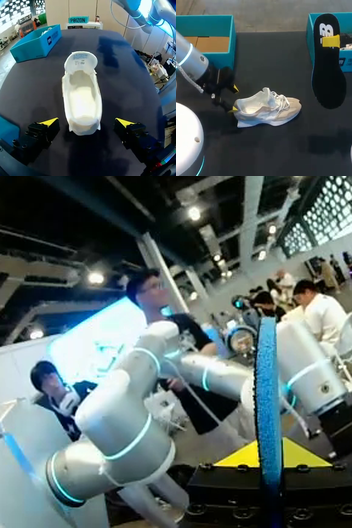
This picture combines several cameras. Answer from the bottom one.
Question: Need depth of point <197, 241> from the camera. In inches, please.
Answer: 283.6in.

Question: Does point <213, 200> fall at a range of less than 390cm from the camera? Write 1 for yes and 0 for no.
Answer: 0

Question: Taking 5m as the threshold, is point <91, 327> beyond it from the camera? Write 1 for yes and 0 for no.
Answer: 0

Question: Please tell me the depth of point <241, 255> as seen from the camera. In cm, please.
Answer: 669.5cm.

